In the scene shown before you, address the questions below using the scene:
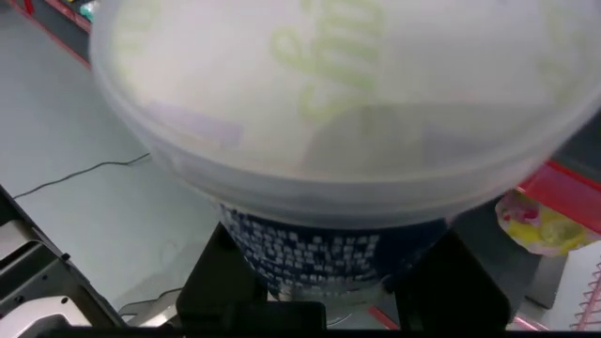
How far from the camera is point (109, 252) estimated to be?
1259 mm

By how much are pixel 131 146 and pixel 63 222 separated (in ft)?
1.400

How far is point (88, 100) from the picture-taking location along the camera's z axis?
5.503 ft

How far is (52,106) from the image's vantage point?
5.495 ft

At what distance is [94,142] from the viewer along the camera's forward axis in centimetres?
153.2

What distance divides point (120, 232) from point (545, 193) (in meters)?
1.422

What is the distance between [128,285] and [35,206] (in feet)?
2.052

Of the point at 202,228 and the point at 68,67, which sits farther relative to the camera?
the point at 68,67

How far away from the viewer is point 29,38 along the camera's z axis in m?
1.982

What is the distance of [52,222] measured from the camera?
52.63 inches

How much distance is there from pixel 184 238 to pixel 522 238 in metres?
1.114

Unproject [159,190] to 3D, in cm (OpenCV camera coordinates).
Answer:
(-62.1, 8.8, 136.9)

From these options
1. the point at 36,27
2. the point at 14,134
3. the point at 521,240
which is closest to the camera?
the point at 521,240

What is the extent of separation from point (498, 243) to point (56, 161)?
1.808 meters

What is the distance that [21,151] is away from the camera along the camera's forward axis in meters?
1.537

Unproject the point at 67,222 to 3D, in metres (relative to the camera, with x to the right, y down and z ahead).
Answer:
(-1.001, 0.227, 1.331)

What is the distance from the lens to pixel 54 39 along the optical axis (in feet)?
6.362

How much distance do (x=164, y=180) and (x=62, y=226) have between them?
460 millimetres

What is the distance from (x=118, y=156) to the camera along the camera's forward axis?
147.6cm

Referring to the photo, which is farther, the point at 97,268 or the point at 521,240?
the point at 97,268

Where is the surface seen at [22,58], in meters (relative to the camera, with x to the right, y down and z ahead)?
(-1.687, -0.680, 1.884)

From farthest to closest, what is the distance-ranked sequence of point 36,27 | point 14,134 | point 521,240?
point 36,27 → point 14,134 → point 521,240

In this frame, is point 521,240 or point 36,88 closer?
point 521,240
